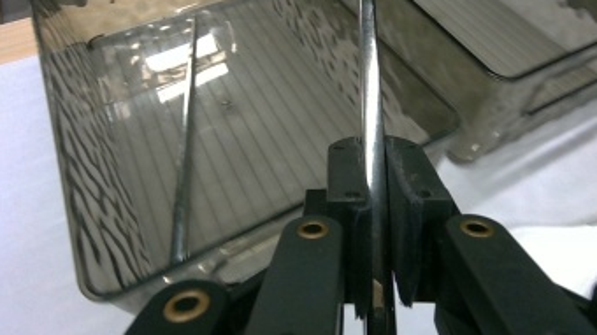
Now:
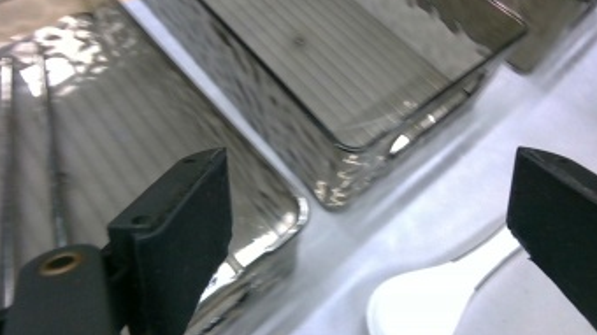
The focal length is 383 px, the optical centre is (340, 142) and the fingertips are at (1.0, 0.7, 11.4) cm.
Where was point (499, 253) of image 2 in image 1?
out of view
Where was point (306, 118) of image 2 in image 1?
[457, 51]
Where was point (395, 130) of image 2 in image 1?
[545, 71]
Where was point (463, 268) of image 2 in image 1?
out of view
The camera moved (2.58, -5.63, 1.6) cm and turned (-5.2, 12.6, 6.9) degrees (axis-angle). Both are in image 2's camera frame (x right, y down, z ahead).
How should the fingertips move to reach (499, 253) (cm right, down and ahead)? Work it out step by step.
Match in image 1: out of view, so can't triangulate
Depth ≈ 22.2 cm
Right of the camera = (x - centre x) · depth / focal length = (499 - 340) · 22.2 / 383 = 9.2 cm
Down from the camera = (y - centre y) · depth / focal length = (253 - 142) · 22.2 / 383 = 6.4 cm
From the fingertips = (right, down, depth) - fingertips = (9.2, 6.4, 22.2) - (1.0, 0.7, 11.4) = (8.2, 5.7, 10.8) cm
Would closing now pinch that exact spot? no
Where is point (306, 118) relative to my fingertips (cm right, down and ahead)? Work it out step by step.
Match in image 1: (457, 51)
Lens distortion: small
Without the rotation = (457, 51) rotated by (5.2, -12.6, -6.9) degrees = (358, 9)
Shift in y = 9 - 118 = -109 px
Pixels from centre = 9 - 142 = -133 px
Depth = (focal length · move down - pixels from centre · move ahead) / shift = (383 · (-5.63) - (-133) · 1.6) / (-109) = (-2156.29 - (-212.8)) / (-109) = -1943.49 / (-109) = 17.8 cm
Right of the camera = (x - centre x) · depth / focal length = (306 - 340) · 17.8 / 383 = -1.6 cm
Down from the camera = (y - centre y) · depth / focal length = (118 - 142) · 17.8 / 383 = -1.1 cm
From the fingertips = (right, down, depth) - fingertips = (-1.6, -1.1, 17.8) - (1.0, 0.7, 11.4) = (-2.6, -1.8, 6.4) cm
Would closing now pinch that exact spot? no
